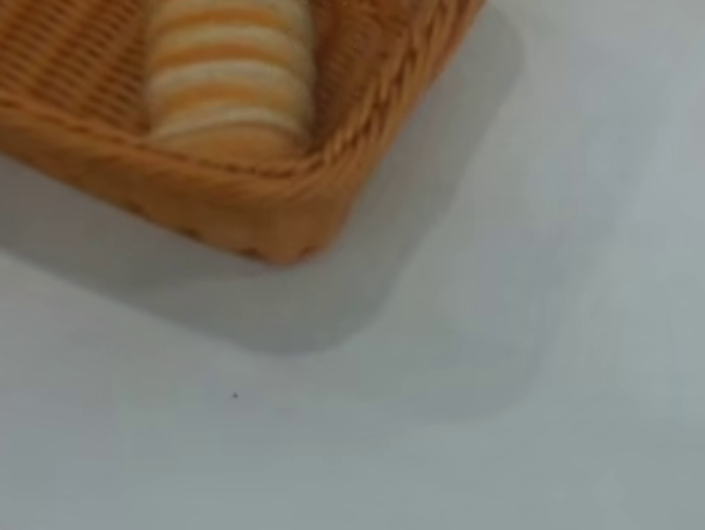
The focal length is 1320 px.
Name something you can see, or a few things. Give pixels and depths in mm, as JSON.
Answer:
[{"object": "basket", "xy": [295, 199], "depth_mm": 406}, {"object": "bread", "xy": [230, 22], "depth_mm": 491}]

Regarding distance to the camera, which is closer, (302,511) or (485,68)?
(302,511)

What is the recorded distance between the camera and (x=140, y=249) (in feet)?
1.638

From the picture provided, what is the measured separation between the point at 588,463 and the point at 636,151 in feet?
0.473

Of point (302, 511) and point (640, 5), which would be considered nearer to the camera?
point (302, 511)

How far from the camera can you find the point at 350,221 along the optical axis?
0.512m

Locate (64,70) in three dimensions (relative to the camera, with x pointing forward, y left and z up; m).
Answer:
(0.537, 0.115, 0.077)

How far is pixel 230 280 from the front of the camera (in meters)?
0.493

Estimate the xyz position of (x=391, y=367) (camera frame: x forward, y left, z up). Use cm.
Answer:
(47.6, -1.4, -3.7)

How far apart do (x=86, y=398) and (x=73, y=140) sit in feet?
0.312

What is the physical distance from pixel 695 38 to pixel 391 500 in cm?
25.7

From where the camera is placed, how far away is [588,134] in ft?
1.784

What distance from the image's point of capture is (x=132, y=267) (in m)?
0.495

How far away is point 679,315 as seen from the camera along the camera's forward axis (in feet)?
1.626

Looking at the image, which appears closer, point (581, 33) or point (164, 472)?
point (164, 472)

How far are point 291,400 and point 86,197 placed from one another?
118 mm

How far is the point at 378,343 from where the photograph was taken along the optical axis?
1.580 feet

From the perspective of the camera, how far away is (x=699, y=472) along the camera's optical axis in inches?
18.07
